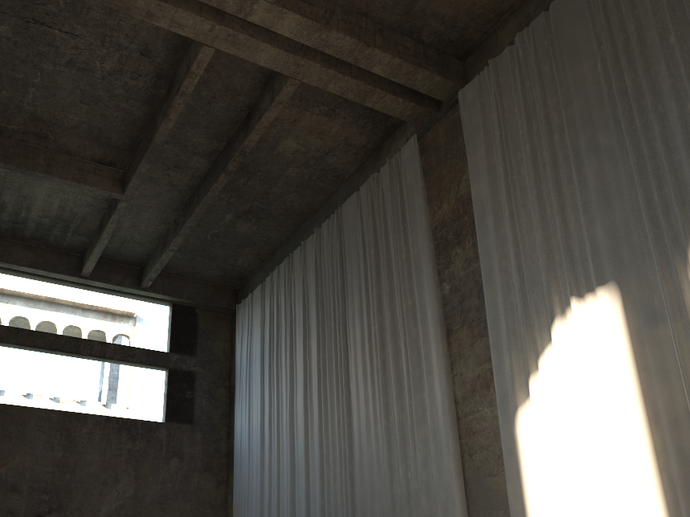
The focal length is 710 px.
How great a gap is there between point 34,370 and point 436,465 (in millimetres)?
36957

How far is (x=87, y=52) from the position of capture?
446 inches

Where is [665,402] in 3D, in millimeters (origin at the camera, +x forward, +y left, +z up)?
(7047, -3204, -1444)

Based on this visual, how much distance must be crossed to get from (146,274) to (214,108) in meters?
5.75

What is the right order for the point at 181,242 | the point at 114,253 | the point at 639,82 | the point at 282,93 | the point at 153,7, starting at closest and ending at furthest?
1. the point at 639,82
2. the point at 153,7
3. the point at 282,93
4. the point at 181,242
5. the point at 114,253

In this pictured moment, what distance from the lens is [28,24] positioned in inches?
425

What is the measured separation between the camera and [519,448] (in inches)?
335

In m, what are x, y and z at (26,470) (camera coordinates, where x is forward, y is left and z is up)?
(14.23, 6.69, -4.44)

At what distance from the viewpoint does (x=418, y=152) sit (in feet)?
39.8

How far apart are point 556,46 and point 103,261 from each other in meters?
11.6

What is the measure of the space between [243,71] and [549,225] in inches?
223

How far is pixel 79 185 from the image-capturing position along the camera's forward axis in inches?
528

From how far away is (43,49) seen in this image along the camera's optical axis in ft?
36.8

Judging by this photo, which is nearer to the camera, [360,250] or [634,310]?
[634,310]

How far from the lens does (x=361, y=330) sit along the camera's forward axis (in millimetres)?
12393

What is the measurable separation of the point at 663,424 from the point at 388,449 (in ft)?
15.5

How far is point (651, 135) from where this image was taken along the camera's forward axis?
26.6ft

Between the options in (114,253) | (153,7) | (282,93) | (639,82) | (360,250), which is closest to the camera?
(639,82)

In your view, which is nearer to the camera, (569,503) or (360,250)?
(569,503)

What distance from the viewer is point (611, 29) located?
9.06 meters

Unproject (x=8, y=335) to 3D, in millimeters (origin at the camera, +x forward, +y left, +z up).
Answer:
(15324, 7455, -1689)

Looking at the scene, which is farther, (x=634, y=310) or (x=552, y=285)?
(x=552, y=285)

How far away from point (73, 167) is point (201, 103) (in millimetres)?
2983
